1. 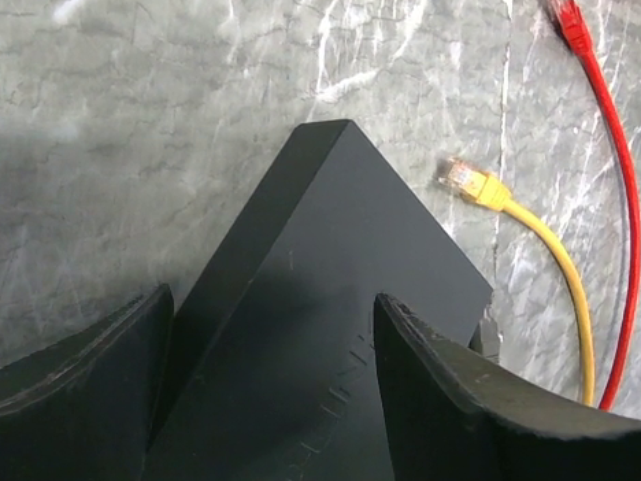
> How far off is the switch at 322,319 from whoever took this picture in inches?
6.1
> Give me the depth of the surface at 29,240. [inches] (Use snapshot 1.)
5.0
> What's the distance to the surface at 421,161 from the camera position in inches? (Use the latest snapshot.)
8.5
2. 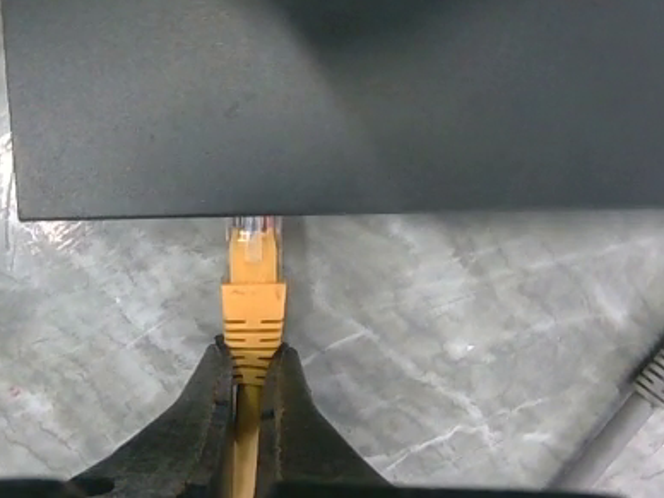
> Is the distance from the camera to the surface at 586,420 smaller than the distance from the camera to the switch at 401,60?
no
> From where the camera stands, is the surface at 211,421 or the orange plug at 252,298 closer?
surface at 211,421
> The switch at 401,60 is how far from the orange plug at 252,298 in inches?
2.1
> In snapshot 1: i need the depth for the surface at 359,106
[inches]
7.6
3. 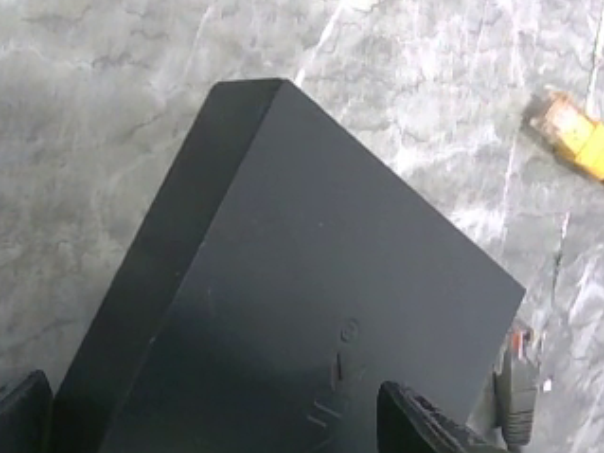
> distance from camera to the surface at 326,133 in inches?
6.0
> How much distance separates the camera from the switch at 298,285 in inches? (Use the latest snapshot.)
6.0
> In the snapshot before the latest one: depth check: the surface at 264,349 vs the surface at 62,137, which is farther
surface at 264,349
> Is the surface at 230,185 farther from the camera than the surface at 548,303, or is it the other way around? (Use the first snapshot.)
surface at 548,303
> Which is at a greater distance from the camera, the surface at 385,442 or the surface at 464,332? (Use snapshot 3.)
surface at 464,332
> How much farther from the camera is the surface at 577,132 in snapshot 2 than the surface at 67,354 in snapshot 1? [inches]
1.3
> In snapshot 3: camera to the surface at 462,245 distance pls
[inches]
7.2
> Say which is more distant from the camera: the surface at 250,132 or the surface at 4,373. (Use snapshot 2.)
surface at 4,373
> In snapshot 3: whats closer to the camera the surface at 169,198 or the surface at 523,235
surface at 169,198
